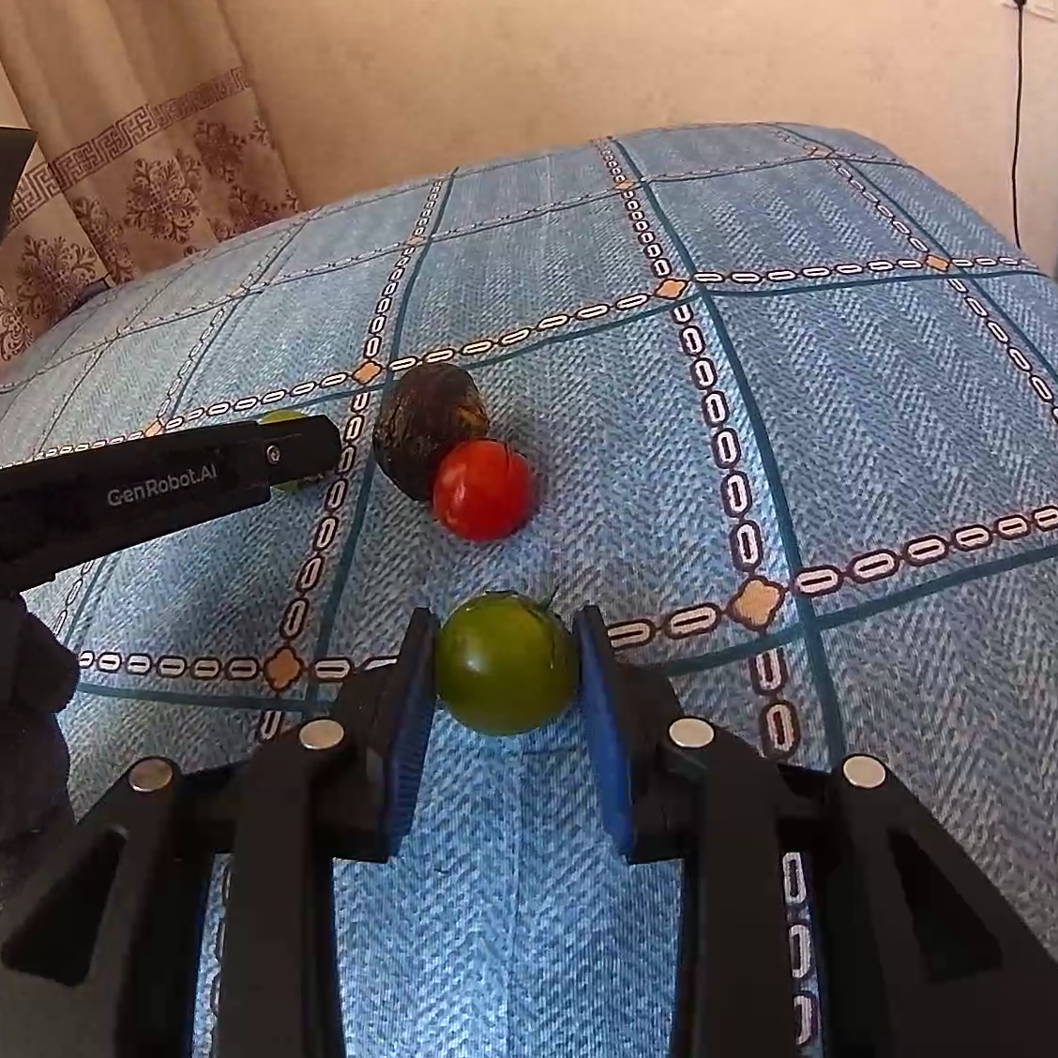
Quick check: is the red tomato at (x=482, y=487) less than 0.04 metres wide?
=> yep
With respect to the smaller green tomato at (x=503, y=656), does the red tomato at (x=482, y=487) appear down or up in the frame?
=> up
